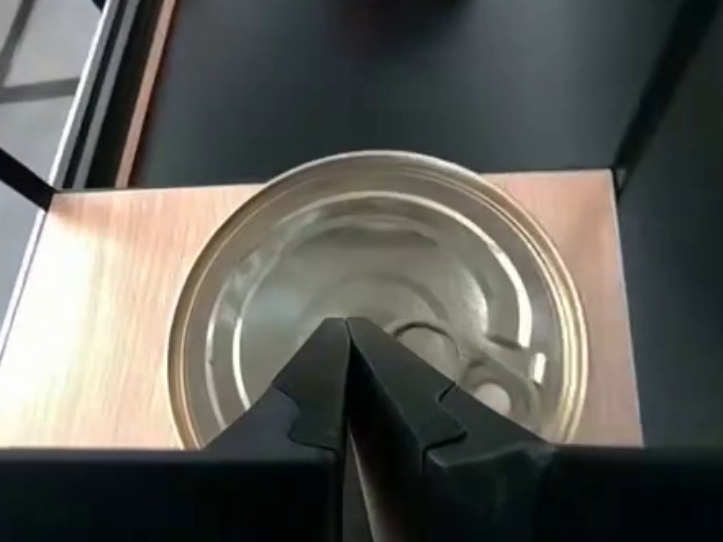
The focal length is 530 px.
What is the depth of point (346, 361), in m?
0.084
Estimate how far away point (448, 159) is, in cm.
21.3
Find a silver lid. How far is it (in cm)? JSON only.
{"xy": [381, 238], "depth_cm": 11.6}
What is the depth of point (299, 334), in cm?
11.6
